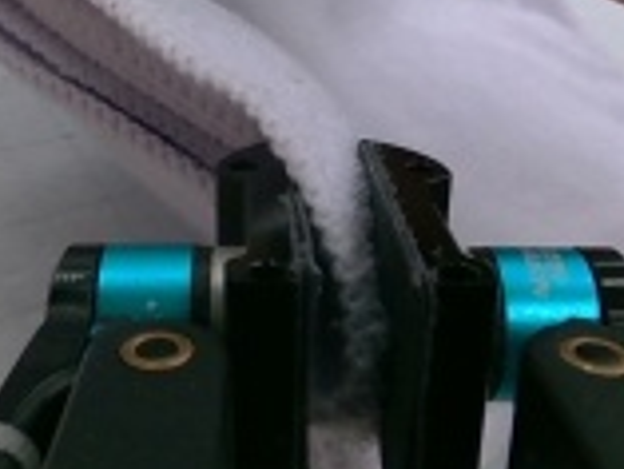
Query: Can you tell how far point (21, 212) is from the camera (centimetres)? Answer in a sentence.
Result: Point (21, 212) sits about 21.3 centimetres away.
Query: i need the depth for point (9, 447)
(Unit: centimetres) Answer in a sentence.
Result: That's 6.5 centimetres.
Query: Tell me the distance from the camera to point (343, 280). (Unit: centimetres) Tell me briefly.
Result: Depth: 9.3 centimetres.
Query: Give an estimate of the distance between point (57, 371) and point (602, 367). (Unit: centimetres) Tell me briefly.
Result: Around 4.6 centimetres, point to point.
Query: Say whether point (264, 280) is located less than 4 centimetres from the camera that shot this. (Y/N)
Result: N.
Query: How much is the distance from point (9, 447) to point (264, 280) (centimetres)? Tell me briefly.
Result: About 2.6 centimetres.
Query: Camera-to-point (435, 383) range (centimetres)? Tell me briefly.
Result: 8.1 centimetres.
